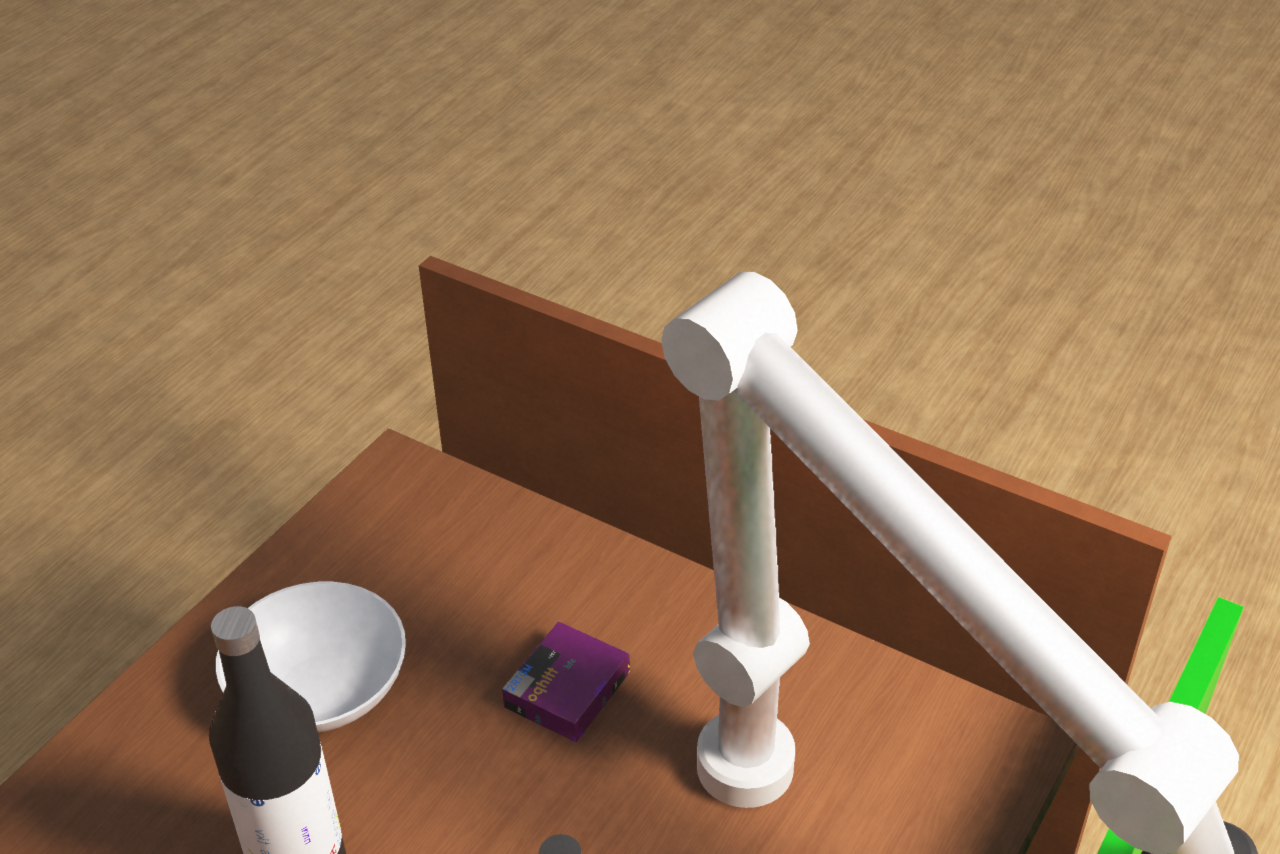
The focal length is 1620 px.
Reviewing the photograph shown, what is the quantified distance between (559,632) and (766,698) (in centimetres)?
24.8

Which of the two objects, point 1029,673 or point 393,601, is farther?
point 393,601

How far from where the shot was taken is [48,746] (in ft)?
4.593

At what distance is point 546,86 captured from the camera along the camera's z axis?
3432 mm

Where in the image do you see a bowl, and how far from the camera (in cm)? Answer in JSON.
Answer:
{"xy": [330, 647], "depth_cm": 147.2}

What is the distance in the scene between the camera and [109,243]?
3.025 meters

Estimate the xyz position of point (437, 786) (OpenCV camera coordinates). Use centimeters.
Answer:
(-17.0, 30.3, 136.4)

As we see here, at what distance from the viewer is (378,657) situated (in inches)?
57.17

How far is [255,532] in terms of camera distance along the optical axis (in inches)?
96.84

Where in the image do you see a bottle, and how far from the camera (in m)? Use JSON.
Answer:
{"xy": [268, 751], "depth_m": 1.150}

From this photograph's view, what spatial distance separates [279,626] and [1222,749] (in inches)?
33.08

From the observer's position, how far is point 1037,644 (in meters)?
0.986

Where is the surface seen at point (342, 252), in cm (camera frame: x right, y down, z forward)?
(-55.0, -32.2, 299.5)

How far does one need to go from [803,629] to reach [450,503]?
1.583ft

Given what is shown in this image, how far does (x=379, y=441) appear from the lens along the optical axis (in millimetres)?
1686

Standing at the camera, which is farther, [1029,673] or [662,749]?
[662,749]

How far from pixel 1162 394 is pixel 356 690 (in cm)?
168.7

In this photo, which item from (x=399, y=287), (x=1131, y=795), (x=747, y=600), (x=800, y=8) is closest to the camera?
(x=1131, y=795)

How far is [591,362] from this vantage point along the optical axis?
1607 mm
